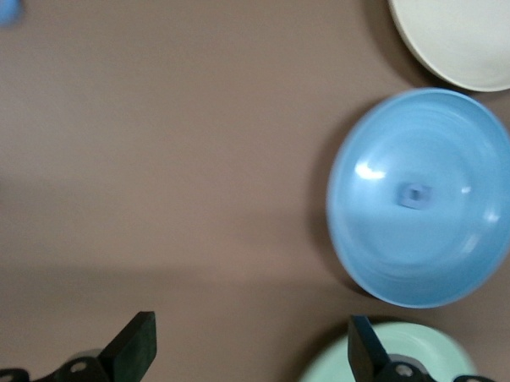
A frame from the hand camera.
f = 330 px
In the gripper's camera frame: up or down to point at the blue plate @ (425, 192)? Up.
Fingertips: closer than 0.14 m to the green plate @ (327, 380)? Nope.
How far do the fingertips need to slide left or right to match up with the blue plate @ (425, 192)? Report lengths in m. Right: 0.159 m.
How far must you still advance to be level with the blue plate @ (425, 192)? Report lengths in m. 0.162 m.
